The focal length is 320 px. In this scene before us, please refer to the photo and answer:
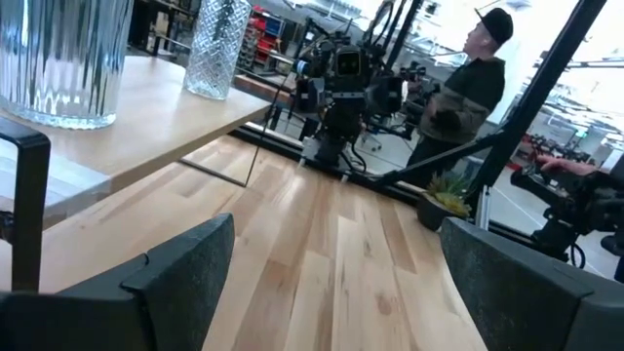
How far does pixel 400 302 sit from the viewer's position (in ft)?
1.309

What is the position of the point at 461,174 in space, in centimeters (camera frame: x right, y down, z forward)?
(33.8, -1.0, 72.1)

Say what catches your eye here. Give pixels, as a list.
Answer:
- person (468, 93)

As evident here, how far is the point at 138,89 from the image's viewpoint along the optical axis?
32.8cm

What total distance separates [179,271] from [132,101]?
0.271 m

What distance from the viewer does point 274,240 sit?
1.403 feet

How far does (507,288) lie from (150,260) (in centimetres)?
8.4

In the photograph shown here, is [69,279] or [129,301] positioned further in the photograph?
[69,279]

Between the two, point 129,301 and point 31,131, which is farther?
point 31,131

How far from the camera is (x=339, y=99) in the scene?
0.570 metres

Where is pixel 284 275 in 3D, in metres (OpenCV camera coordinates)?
(-0.035, 0.114, 0.370)

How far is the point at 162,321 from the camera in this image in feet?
0.214

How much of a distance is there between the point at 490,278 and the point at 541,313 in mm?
16

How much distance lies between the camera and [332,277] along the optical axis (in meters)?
0.398

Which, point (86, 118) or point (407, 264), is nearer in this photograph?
point (86, 118)

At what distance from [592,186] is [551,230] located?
0.472 feet

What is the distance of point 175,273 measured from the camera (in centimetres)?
6.9

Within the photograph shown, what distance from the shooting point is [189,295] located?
0.076m
